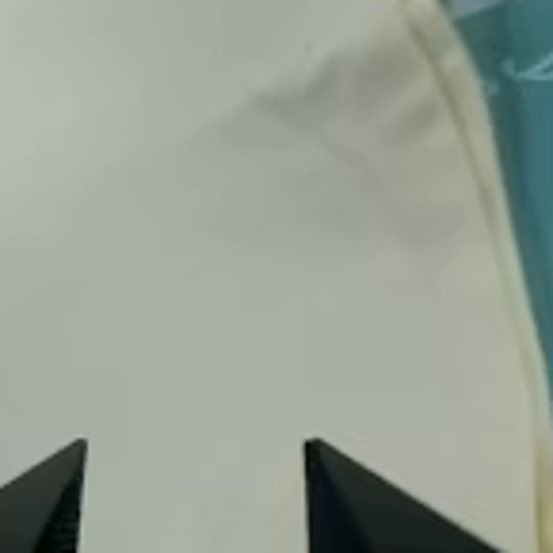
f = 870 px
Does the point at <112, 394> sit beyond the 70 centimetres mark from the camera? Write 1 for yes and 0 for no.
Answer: 0
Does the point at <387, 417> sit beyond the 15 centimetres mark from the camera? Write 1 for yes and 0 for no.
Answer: 1
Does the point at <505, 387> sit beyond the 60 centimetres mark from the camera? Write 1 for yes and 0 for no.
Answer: 0
